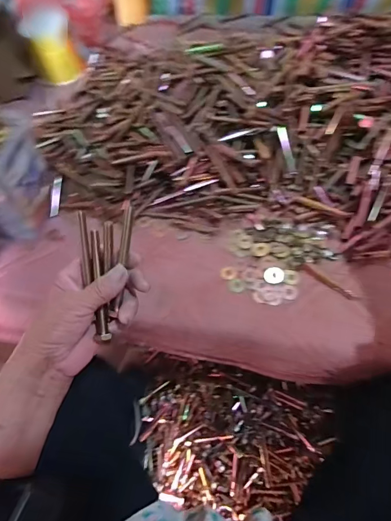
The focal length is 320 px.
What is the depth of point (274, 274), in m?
0.503
